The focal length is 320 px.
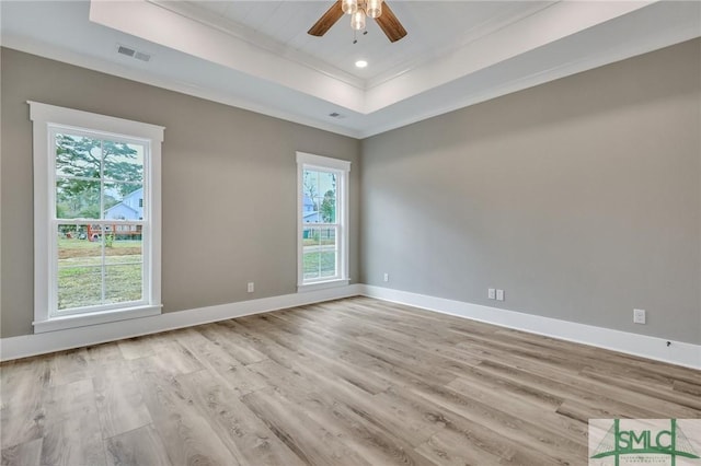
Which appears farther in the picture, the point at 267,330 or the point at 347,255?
the point at 347,255

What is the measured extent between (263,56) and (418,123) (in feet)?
7.65

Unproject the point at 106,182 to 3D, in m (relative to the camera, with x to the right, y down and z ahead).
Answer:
(-2.54, -0.53, 3.34)

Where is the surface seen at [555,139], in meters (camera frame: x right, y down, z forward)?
(2.20, -1.00, 3.43)

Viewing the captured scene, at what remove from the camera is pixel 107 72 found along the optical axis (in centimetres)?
329

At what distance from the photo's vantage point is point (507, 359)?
2844mm

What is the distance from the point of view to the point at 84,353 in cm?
297

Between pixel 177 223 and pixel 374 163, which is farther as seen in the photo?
pixel 374 163

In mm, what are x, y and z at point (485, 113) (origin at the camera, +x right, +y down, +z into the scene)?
(1686, -1495, 3994)

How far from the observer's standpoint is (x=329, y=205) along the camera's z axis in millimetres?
5391

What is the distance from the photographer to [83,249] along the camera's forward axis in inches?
127

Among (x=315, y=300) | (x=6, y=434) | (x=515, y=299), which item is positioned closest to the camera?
(x=6, y=434)

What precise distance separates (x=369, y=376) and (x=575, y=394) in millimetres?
1447

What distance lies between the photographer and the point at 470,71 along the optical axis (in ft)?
11.3

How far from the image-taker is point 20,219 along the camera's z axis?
9.46ft

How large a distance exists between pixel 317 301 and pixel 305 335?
4.99ft

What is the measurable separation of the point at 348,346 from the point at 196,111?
3.27 metres

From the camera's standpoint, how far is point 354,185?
221 inches

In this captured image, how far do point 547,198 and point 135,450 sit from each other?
13.3 feet

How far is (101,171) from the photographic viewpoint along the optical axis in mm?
3312

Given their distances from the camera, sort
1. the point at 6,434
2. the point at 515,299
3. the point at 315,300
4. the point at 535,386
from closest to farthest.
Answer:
the point at 6,434 → the point at 535,386 → the point at 515,299 → the point at 315,300

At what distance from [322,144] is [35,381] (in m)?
4.20

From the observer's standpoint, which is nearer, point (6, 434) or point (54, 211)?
point (6, 434)
